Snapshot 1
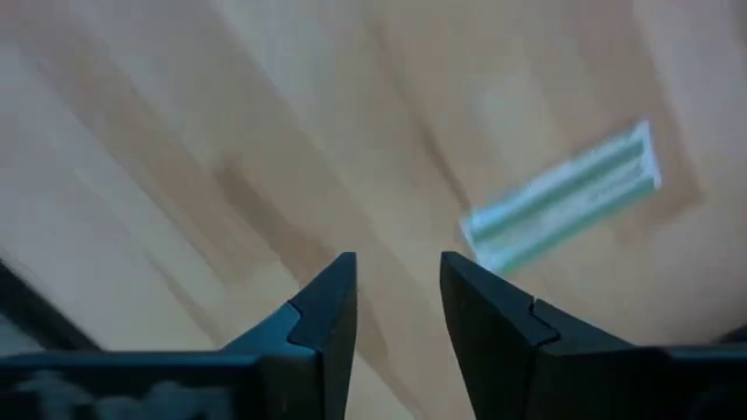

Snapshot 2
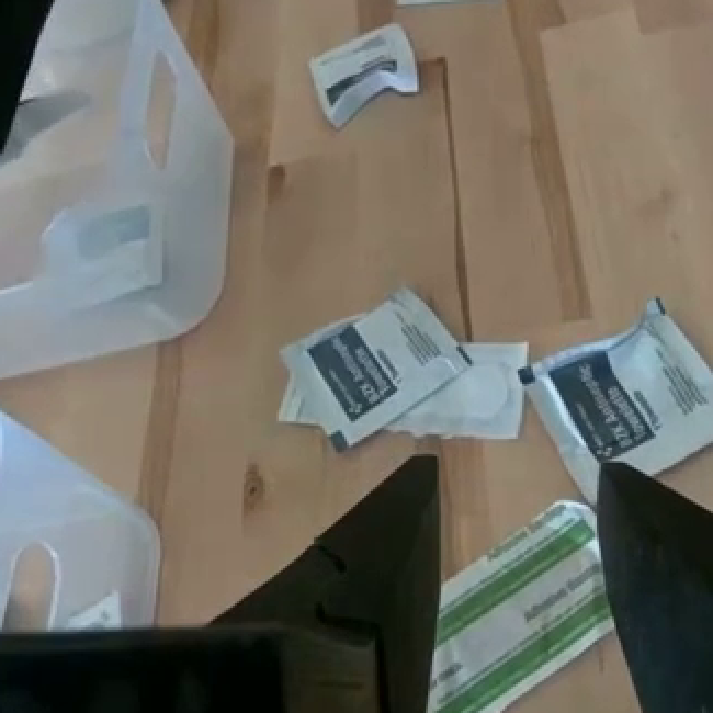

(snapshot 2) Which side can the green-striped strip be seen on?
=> right
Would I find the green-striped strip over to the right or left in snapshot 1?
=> right
